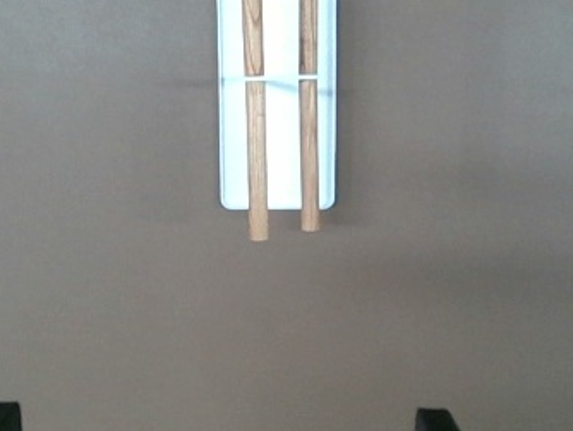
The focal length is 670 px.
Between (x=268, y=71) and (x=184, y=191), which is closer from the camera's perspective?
(x=268, y=71)

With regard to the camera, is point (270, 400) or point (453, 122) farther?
point (270, 400)

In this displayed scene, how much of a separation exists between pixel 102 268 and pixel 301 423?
25.1 cm

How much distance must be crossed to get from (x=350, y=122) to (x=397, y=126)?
0.043 meters

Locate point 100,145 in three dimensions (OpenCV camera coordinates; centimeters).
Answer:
(-17.5, -6.6, 61.8)

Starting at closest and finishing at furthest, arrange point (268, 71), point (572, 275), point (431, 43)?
point (268, 71) → point (431, 43) → point (572, 275)

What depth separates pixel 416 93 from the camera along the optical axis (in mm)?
611

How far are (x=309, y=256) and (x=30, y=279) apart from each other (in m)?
0.274

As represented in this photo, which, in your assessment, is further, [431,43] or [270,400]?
[270,400]

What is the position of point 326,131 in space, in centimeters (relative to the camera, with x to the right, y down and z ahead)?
(3.6, -7.6, 59.9)

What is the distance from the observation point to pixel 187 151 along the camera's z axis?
2.032 ft

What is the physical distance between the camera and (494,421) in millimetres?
675

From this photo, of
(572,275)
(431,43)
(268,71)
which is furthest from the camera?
(572,275)

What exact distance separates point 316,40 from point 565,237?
12.41 inches

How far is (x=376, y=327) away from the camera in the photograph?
65.5 centimetres

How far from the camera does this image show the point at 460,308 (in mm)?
651

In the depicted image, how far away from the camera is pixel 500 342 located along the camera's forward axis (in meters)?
0.658

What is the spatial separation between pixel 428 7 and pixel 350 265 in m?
0.247

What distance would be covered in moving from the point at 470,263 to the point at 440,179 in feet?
0.286

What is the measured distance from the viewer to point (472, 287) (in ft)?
2.123

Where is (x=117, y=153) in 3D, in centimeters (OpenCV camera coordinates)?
(-15.9, -5.8, 61.9)

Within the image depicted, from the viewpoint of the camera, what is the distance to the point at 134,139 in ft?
2.024

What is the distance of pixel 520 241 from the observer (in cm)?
63.9
